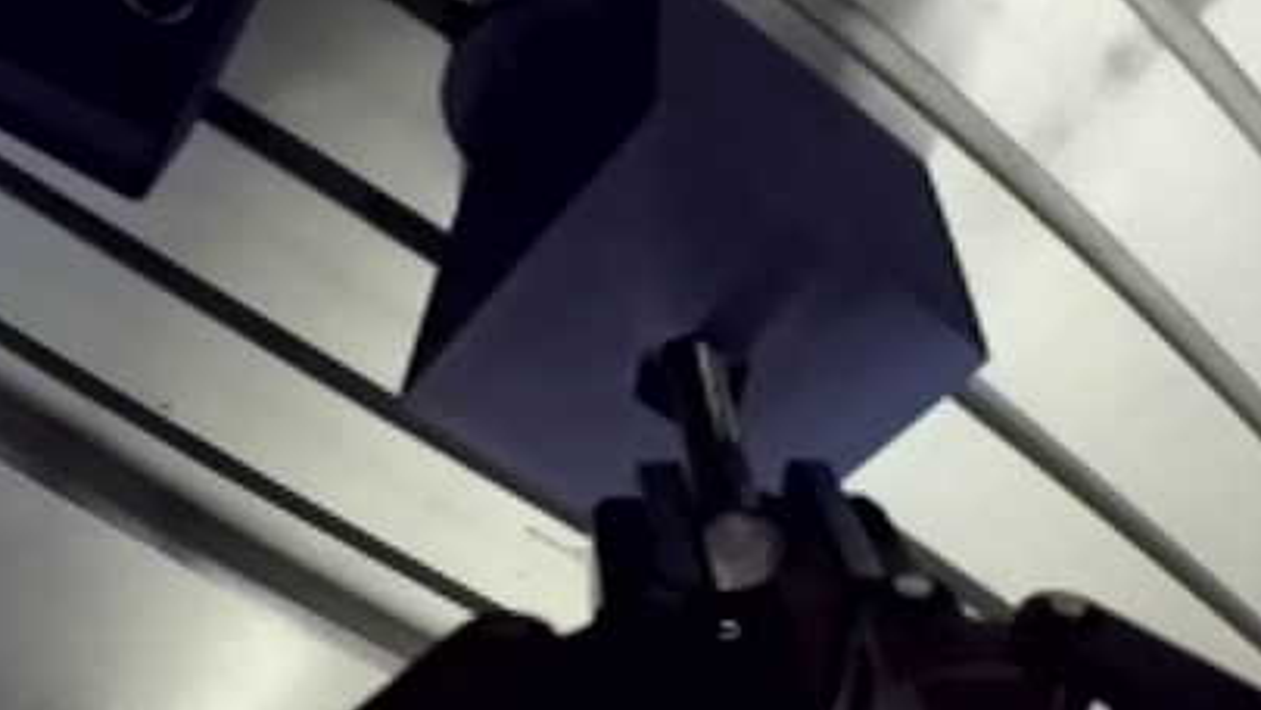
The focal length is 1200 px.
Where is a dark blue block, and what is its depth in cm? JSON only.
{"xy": [692, 203], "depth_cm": 18.2}
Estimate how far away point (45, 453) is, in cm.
32.6
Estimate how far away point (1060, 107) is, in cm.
23.3
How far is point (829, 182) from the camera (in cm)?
19.6
